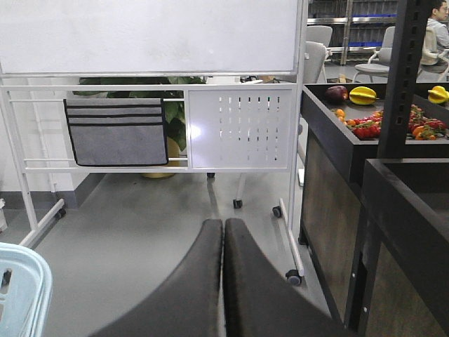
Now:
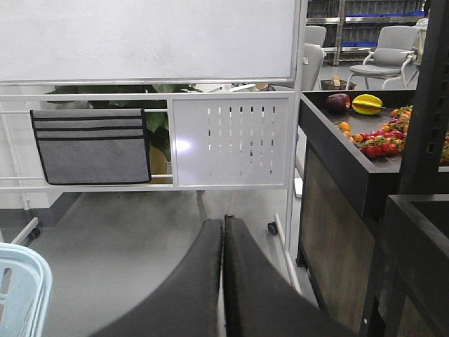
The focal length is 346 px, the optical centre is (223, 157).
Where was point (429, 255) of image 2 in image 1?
[390, 197]
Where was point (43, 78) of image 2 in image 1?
[76, 71]
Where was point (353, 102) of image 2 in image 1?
[350, 93]
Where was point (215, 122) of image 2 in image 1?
[225, 111]
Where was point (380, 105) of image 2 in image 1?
[374, 96]
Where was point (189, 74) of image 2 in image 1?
[203, 68]
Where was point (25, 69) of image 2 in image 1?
[60, 63]
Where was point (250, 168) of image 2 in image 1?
[257, 152]
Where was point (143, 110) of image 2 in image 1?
[162, 99]
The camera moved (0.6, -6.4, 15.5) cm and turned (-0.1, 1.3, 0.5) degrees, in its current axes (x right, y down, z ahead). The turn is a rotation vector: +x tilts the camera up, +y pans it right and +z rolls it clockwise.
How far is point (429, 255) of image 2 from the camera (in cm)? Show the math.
In image 1: (390, 197)
Lens distortion: small
Corrected for the turn = (390, 197) rotated by (0.1, -1.3, -0.5) degrees = (381, 195)
Disparity in y = 195 - 255 = -60 px
Pixels from centre = 195 - 157 = 38 px
Depth = (focal length * move down - pixels from centre * move ahead) / disparity = (346 * (-6.4) - 38 * 15.5) / (-60) = (-2214.4 - 589) / (-60) = -2803.4 / (-60) = 46.7 cm
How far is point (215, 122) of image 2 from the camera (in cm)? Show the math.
In image 1: (225, 111)
Lens distortion: small
Corrected for the turn = (225, 111) rotated by (0.1, -1.3, -0.5) degrees = (217, 110)
Disparity in y = 110 - 122 = -12 px
Pixels from centre = 110 - 157 = -47 px
Depth = (focal length * move down - pixels from centre * move ahead) / disparity = (346 * (-6.4) - (-47) * 15.5) / (-12) = (-2214.4 - (-728.5)) / (-12) = -1485.9 / (-12) = 123.8 cm
